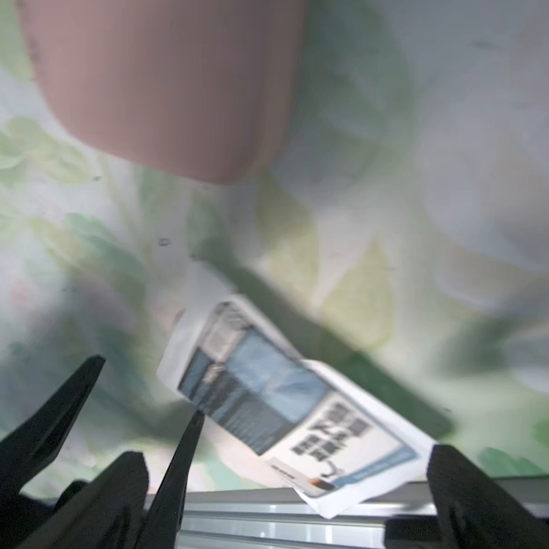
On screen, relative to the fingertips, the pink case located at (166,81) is higher.
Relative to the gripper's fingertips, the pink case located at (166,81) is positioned 2.7 cm to the left, 9.5 cm up and 2.2 cm forward.
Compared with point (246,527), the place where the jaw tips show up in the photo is higher.
